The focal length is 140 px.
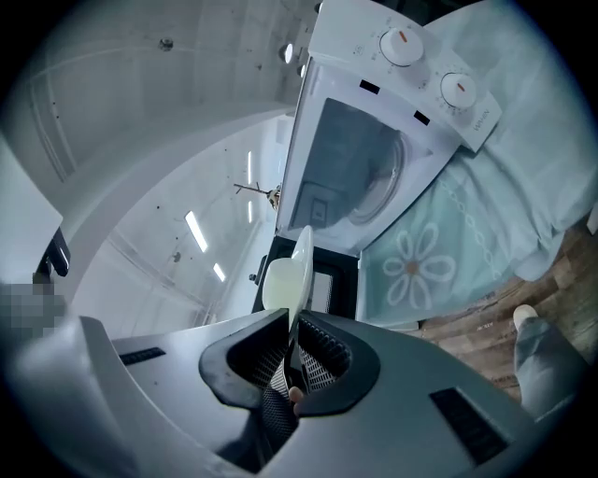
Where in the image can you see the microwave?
(374, 160)

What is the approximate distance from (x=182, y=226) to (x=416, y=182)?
307.7 cm

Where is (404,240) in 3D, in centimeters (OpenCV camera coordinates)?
(20.2, 0.9, 24.2)

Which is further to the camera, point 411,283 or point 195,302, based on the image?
point 195,302

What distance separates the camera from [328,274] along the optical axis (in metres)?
0.34

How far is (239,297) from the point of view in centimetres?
364.0

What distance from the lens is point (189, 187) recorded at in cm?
200.9

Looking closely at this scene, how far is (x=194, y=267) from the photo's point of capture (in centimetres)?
267.7

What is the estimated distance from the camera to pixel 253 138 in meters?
2.89

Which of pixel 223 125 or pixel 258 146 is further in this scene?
pixel 258 146

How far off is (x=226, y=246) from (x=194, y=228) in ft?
5.99

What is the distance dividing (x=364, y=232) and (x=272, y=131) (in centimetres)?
359.9

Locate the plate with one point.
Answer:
(288,274)

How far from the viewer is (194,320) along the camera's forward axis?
284.8 centimetres

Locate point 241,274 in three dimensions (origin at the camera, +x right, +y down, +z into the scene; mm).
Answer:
(-1796, 1143, 3894)

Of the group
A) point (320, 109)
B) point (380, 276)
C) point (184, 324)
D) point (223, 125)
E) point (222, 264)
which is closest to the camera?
point (320, 109)

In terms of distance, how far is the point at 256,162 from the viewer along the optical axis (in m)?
3.41

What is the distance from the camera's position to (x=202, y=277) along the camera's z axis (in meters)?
3.00

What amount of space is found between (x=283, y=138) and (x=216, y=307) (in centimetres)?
484.4
